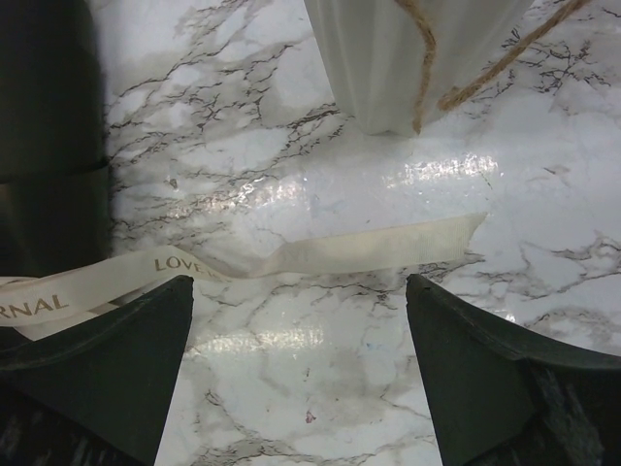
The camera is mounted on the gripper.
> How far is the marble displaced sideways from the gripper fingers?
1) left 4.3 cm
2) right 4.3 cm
1
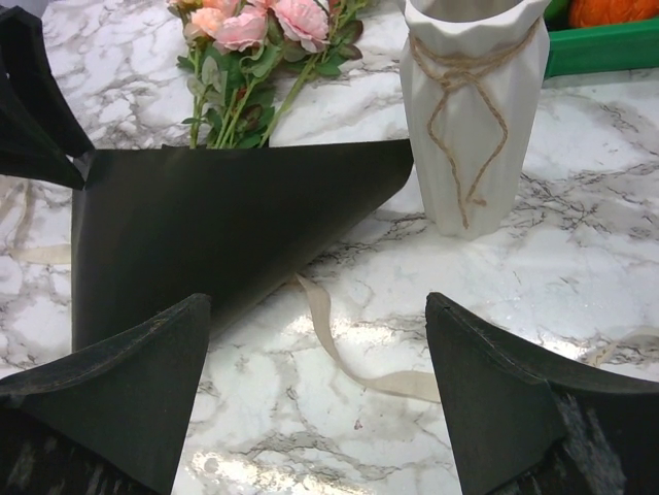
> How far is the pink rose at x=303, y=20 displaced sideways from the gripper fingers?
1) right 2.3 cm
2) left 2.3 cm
2
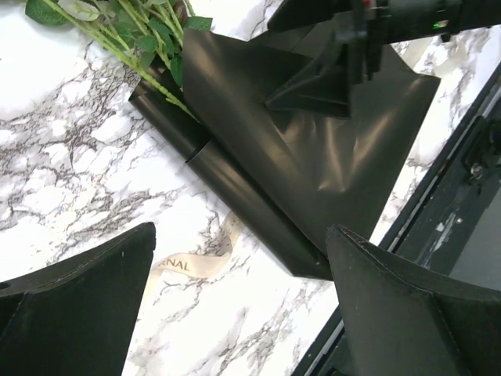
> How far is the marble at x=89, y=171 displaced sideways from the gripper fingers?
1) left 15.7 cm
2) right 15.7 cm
1
